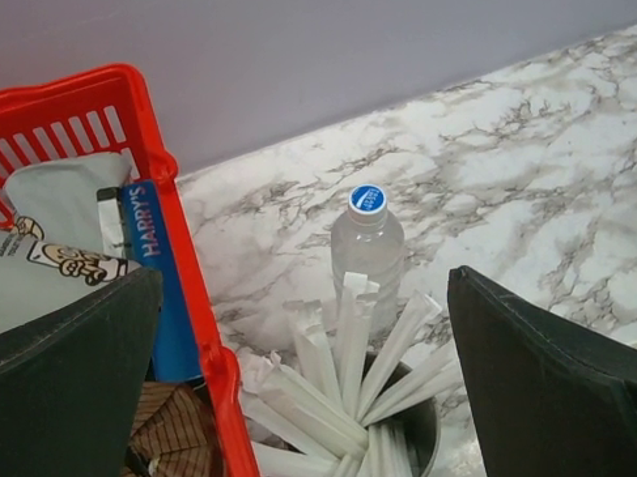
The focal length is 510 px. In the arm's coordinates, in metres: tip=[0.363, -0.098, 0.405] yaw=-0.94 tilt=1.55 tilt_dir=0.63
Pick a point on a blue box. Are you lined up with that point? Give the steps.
Blue box: at (174, 331)
Going straight down, the gripper lands at: (336, 469)
Error right in the picture ~ -0.106 m
Error up in the picture ~ 0.076 m
Picture right, in the arm's axes = (cos(yaw), sin(yaw)) = (cos(-0.94), sin(-0.94)) = (0.590, -0.808)
Picture up, in the arm's axes = (-sin(yaw), cos(yaw)) = (0.808, 0.590)
Move = error right * picture right + error up * picture up = -0.106 * (0.590, -0.808) + 0.076 * (0.808, 0.590) = (-0.001, 0.130) m
New position = tip + move = (0.363, -0.098) + (-0.001, 0.130) = (0.362, 0.032) m
Length of the move = sqrt((-0.001)**2 + 0.130**2) = 0.130 m
Lined up (within 0.02 m)? 0.130 >= 0.02, so no
